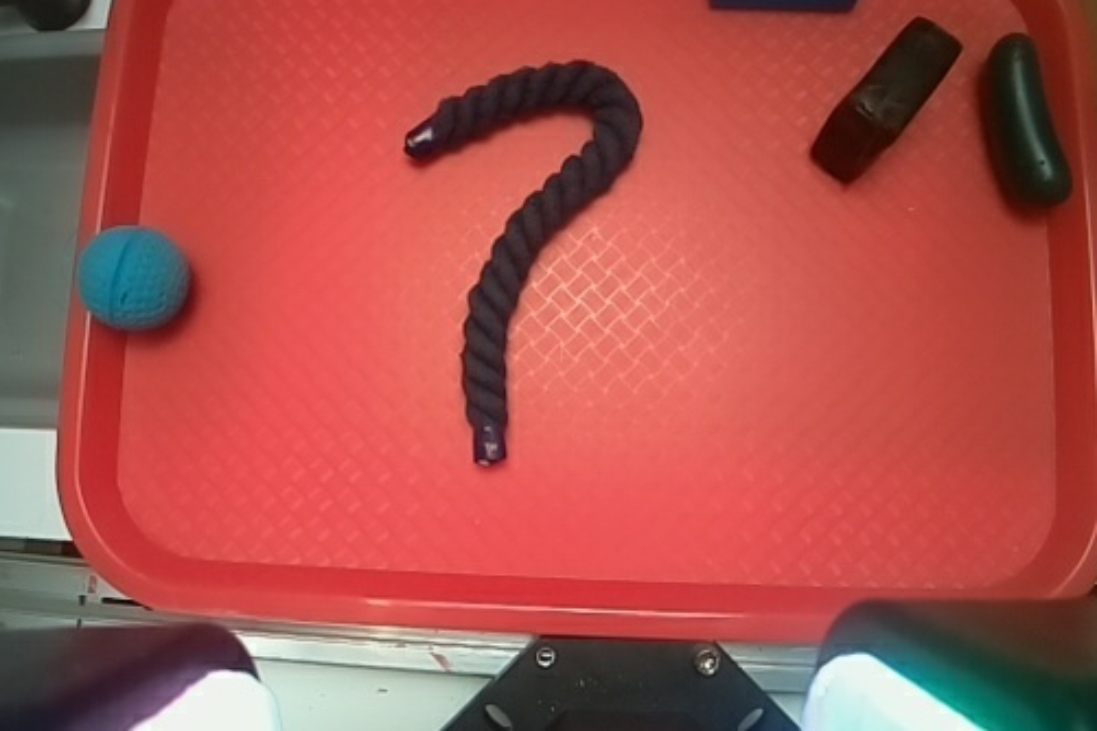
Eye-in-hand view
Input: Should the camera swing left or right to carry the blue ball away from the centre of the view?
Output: Right.
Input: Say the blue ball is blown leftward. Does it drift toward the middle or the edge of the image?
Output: The edge.
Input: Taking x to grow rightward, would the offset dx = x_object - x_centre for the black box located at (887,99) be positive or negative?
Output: Positive.
